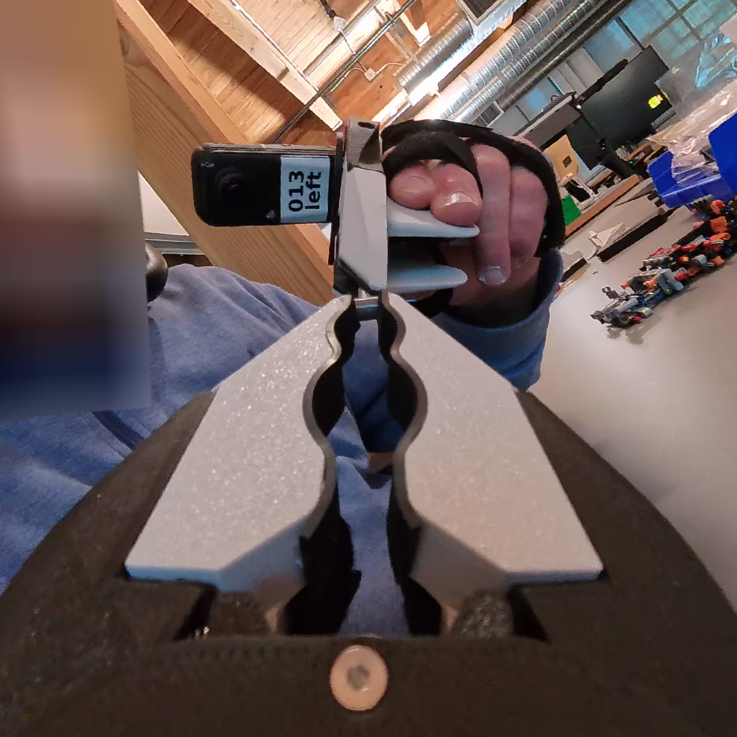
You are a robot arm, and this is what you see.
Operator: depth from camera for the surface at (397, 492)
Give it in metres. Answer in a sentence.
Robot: In this image, the depth of the surface at (397, 492) is roughly 0.075 metres.
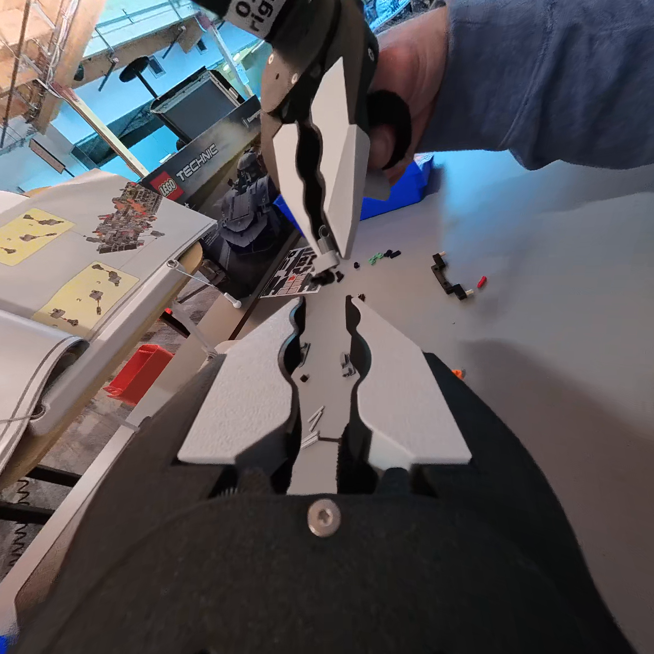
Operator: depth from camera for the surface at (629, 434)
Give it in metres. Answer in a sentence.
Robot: In this image, the depth of the surface at (629, 434) is roughly 0.177 metres.
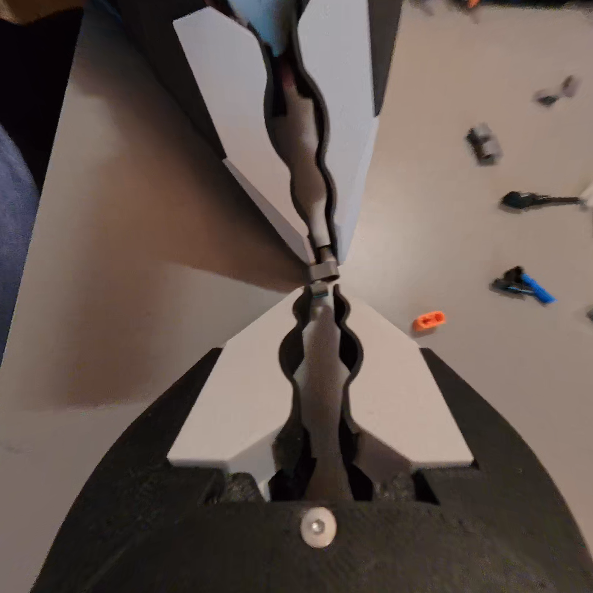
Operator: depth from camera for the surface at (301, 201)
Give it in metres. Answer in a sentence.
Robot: In this image, the depth of the surface at (301, 201) is roughly 0.182 metres.
